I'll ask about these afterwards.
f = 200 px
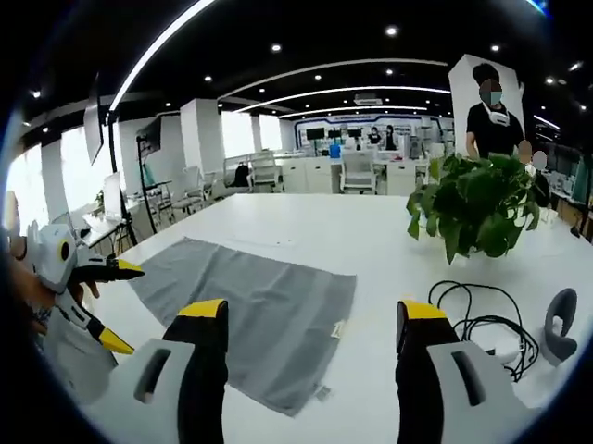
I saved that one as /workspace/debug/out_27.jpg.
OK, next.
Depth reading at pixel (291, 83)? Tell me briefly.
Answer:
Maybe 4.4 m.
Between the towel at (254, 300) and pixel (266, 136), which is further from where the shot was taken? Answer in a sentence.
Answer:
Pixel (266, 136) is deeper.
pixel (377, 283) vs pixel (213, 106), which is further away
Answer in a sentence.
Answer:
Pixel (213, 106) sits farther back.
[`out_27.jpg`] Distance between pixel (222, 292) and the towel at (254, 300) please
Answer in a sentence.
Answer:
That's roughly 0.1 m.
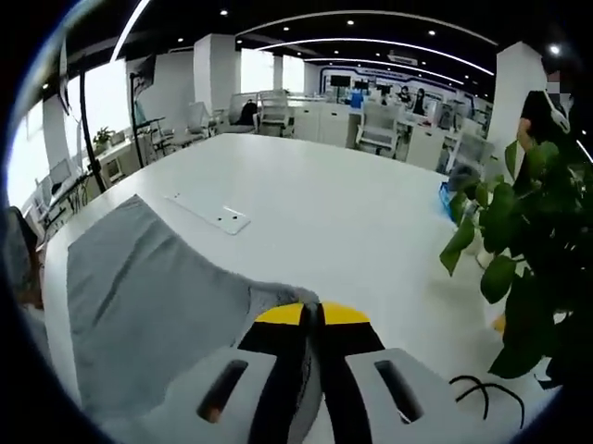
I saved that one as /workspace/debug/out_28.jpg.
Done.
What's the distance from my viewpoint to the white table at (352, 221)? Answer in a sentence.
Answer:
It's roughly 0.4 m from the lens.
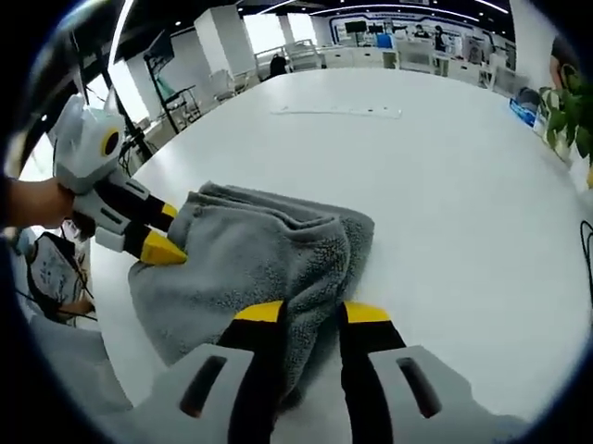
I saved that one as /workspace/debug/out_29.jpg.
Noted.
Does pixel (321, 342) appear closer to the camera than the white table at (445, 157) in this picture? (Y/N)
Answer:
Y
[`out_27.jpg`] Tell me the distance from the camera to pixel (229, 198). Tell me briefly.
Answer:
1.3 m or so.
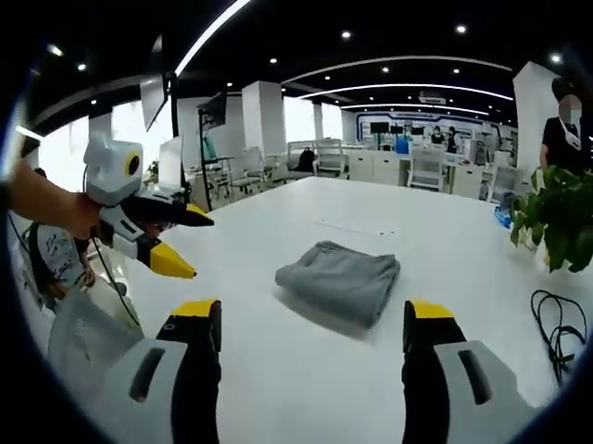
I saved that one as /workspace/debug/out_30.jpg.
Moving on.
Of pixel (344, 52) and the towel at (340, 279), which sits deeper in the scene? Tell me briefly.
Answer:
Farther: pixel (344, 52)
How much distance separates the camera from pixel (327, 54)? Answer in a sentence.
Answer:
It's 3.0 m away.
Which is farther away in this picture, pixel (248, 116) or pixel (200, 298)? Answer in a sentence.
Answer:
Pixel (248, 116) is further away.
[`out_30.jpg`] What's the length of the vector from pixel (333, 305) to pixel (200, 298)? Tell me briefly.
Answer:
Somewhere around 0.3 m.
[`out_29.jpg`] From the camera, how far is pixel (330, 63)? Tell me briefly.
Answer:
Close to 2.0 m.
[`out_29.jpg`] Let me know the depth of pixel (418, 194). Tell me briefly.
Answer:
Estimated at 0.2 m.
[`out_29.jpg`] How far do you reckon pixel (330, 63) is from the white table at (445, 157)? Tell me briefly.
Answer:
Roughly 2.7 m.
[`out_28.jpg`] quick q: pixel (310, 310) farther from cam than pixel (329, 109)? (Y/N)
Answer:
N
